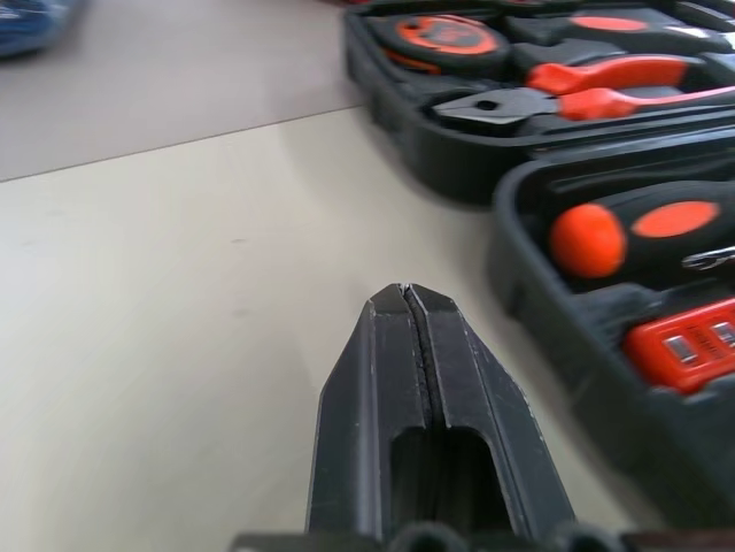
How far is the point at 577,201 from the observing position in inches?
5.74

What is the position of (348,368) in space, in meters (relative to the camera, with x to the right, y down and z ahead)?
(-0.003, 0.014, 0.069)

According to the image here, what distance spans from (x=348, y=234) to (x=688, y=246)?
10.4 cm

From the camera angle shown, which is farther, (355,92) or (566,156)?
(355,92)

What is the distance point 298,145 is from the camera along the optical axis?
19.6 cm

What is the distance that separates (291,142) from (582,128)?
11.6 cm

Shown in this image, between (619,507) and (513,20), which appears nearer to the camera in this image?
(619,507)

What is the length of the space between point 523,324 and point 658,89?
0.151 metres

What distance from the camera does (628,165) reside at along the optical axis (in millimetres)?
149

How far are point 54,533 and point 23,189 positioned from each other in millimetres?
131

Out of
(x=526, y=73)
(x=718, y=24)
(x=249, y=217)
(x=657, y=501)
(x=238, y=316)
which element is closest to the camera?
(x=657, y=501)

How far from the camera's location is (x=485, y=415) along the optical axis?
6.0 cm

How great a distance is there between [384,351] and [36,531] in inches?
3.55

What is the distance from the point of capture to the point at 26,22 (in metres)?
0.221

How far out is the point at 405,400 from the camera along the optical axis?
0.199 feet

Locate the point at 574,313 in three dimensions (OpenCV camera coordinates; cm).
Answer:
(5.0, 0.9, 10.9)

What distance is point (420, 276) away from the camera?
0.147 metres

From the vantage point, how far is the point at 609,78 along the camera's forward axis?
19.9cm

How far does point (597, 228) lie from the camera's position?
0.131 meters

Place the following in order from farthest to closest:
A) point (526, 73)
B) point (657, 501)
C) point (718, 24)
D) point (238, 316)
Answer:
point (718, 24) → point (526, 73) → point (238, 316) → point (657, 501)

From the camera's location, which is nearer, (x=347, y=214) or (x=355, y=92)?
(x=347, y=214)

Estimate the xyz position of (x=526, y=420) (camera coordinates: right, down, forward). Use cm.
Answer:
(2.2, 2.0, 6.2)
